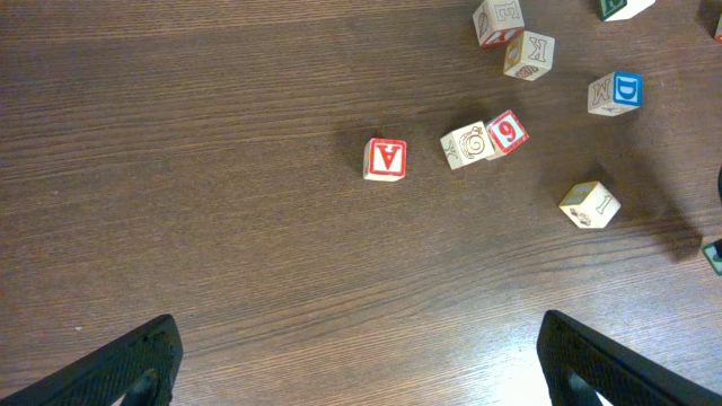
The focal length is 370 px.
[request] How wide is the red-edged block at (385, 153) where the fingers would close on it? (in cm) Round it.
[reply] approx. 3 centimeters
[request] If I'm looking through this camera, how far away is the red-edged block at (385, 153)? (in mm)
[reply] approx. 294 millimeters
